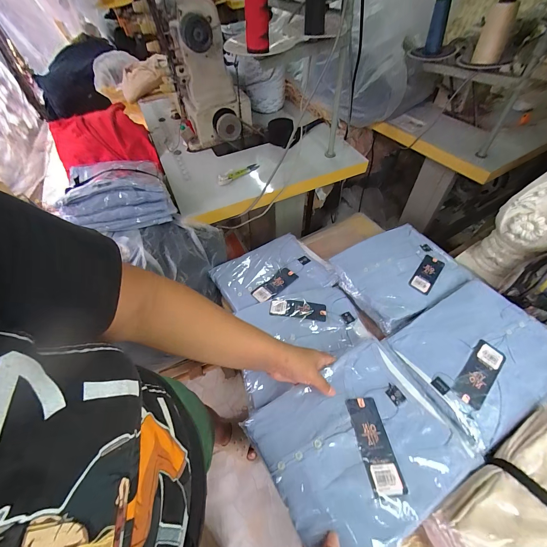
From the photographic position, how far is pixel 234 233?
55.62 inches

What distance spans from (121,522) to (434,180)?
1103 millimetres

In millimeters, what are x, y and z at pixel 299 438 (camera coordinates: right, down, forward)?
(36, 231, 375)

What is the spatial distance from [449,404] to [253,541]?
0.838 metres

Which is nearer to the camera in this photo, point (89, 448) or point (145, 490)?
point (89, 448)

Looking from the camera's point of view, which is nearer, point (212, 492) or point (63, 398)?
point (63, 398)

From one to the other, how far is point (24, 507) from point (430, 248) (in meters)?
0.755

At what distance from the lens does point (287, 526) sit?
0.864m

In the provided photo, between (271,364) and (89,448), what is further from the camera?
(271,364)

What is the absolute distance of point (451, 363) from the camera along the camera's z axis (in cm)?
47.0

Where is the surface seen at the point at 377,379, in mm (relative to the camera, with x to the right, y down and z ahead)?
(171, 174, 440)

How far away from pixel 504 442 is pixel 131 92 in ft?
4.923

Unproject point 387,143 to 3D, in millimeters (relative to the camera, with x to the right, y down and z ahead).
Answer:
(511, -581, 1200)

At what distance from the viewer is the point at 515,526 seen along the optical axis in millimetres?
319

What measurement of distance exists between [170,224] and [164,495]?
52.4 centimetres

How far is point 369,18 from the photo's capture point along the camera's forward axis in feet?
2.216

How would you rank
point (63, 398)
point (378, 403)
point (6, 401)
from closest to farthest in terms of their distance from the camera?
point (6, 401) → point (63, 398) → point (378, 403)

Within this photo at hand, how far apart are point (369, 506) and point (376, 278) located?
1.306 ft

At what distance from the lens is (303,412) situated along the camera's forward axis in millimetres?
399

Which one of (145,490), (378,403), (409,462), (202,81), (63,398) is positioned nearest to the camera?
(63,398)

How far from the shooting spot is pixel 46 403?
154 millimetres

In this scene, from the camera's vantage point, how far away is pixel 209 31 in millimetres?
574

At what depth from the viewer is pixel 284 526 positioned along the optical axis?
863 millimetres
